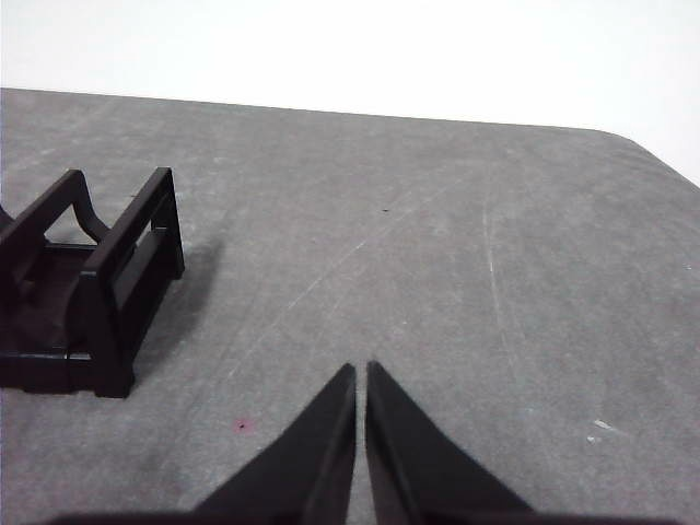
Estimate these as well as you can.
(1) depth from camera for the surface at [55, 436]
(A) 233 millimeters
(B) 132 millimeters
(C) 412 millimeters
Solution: A
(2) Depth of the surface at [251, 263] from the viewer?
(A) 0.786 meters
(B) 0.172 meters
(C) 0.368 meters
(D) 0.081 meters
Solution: C
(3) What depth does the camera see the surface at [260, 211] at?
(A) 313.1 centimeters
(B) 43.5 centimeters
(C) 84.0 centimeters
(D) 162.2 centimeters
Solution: B
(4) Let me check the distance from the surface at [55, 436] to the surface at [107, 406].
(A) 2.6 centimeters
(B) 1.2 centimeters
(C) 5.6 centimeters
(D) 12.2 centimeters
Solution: A
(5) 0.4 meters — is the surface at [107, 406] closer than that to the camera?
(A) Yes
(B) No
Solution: A
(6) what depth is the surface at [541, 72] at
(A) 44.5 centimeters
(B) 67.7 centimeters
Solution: B
